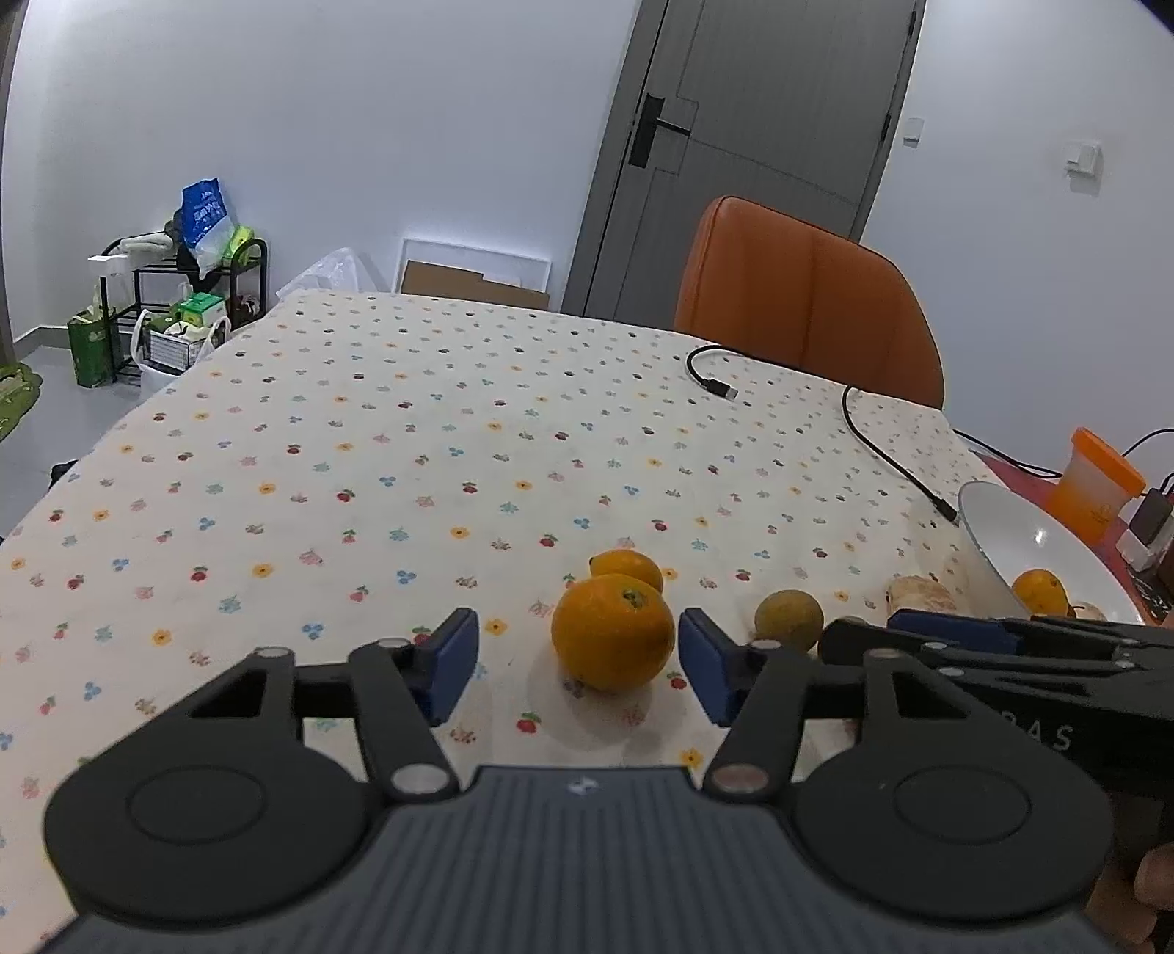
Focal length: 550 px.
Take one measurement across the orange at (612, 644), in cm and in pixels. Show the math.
Physical size: about 3.6 cm
Edge pixels: (612, 574), (612, 691)
Size in pixels = 691 - 574 = 117 px
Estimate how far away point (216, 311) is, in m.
1.19
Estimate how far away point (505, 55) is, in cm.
114.2
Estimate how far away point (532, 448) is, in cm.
27.4
